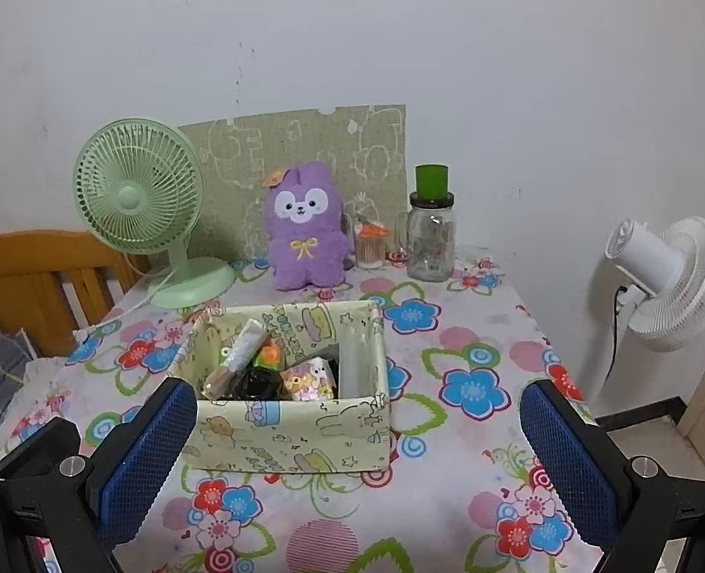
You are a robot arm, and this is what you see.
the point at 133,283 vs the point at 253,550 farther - The point at 133,283.
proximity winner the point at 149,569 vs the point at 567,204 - The point at 149,569.
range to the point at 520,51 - 57.6 cm.
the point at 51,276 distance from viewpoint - 76.9 cm.
